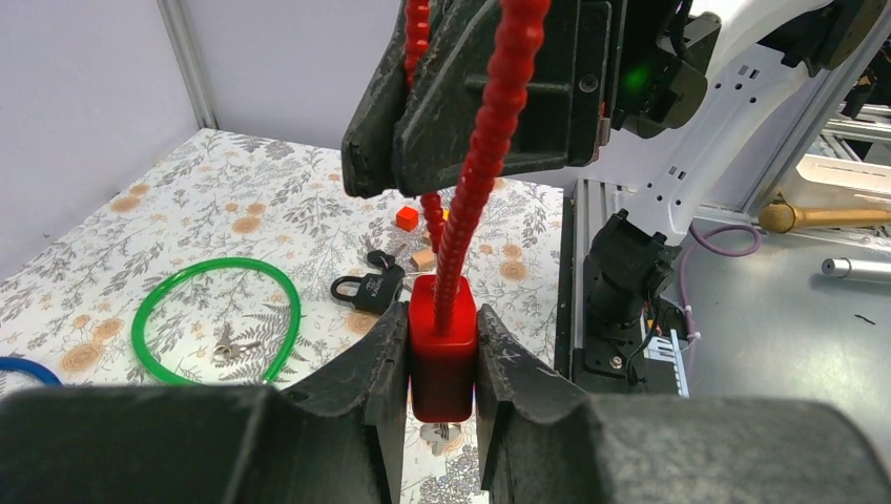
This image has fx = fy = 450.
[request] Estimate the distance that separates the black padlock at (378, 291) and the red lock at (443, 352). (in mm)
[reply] I'd say 459 mm.
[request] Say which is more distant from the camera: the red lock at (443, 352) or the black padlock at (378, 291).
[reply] The black padlock is the more distant one.
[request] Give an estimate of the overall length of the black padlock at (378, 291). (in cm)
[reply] Best guess, 8.0 cm.
